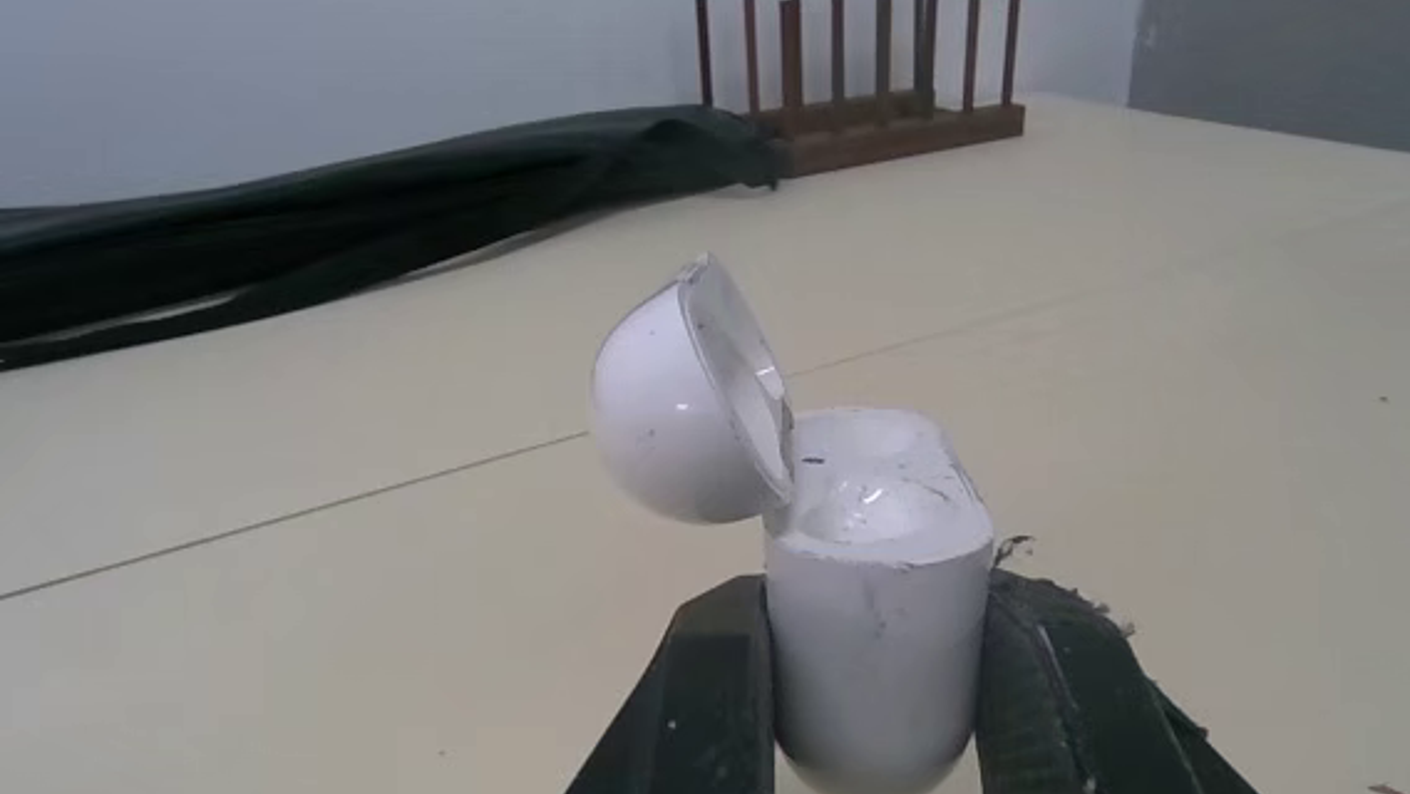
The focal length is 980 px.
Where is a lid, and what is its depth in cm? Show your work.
Position in the image: (691, 418)
Endpoints: (643, 307), (737, 521)
Apparent span = sqrt((737 - 643)^2 + (521 - 307)^2) = 234 px
Physical span: about 2.0 cm
Distance from the camera = focal length * physical span / apparent span = 980 * 2.0 / 234 = 8.4 cm
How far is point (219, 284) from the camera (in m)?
0.448
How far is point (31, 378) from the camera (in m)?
0.382
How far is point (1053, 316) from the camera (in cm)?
38.3
